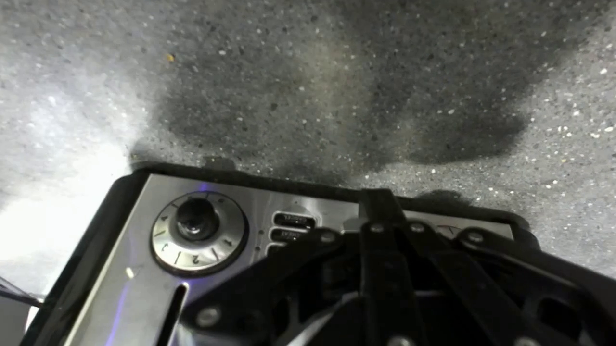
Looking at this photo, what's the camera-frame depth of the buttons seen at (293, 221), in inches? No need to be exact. 8
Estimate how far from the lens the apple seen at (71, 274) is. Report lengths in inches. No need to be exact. no apple in view
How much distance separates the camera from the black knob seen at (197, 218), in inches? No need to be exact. 7
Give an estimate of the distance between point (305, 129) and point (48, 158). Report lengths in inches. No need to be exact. 7
